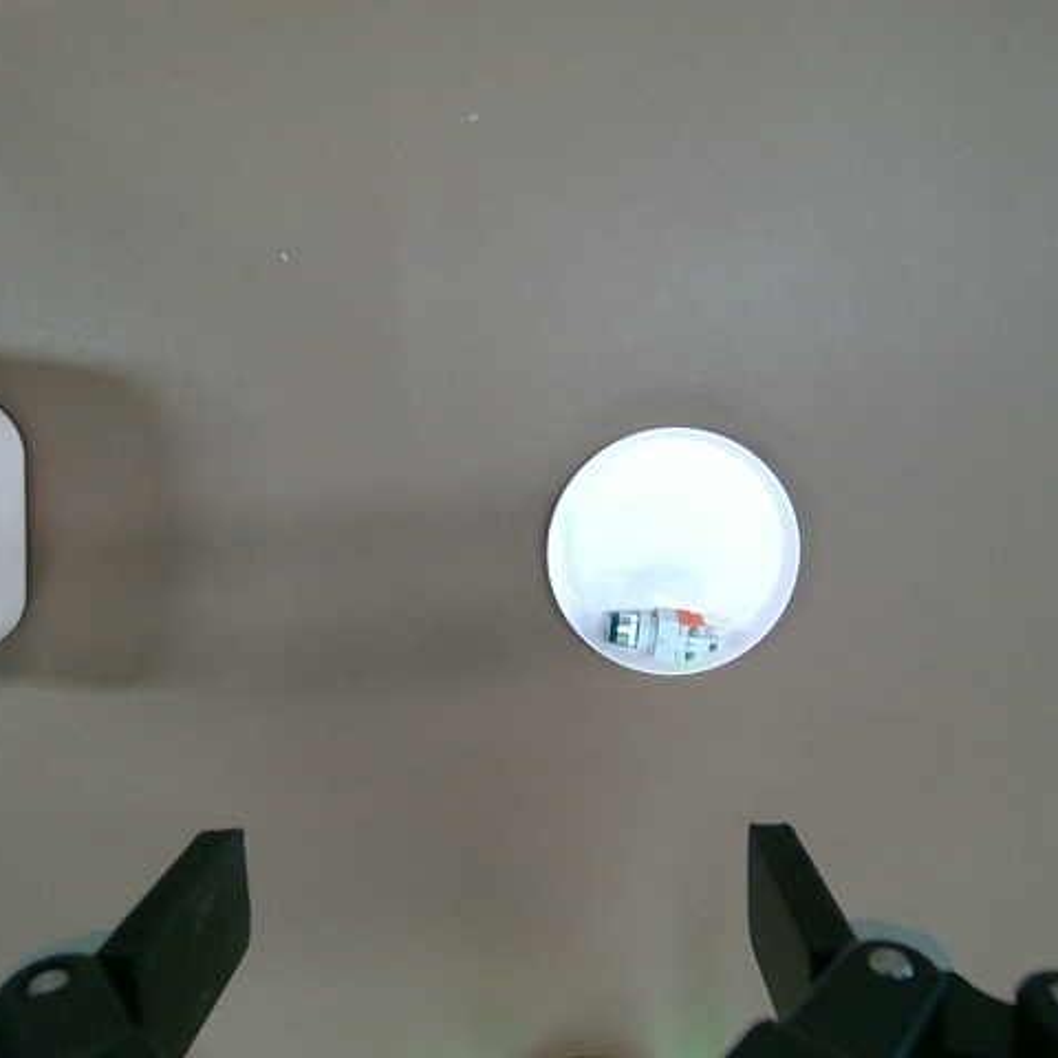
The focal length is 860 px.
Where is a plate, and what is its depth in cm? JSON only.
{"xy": [673, 519], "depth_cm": 63.2}
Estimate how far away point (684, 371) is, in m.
0.619
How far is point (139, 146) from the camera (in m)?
0.607
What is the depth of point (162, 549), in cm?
65.7
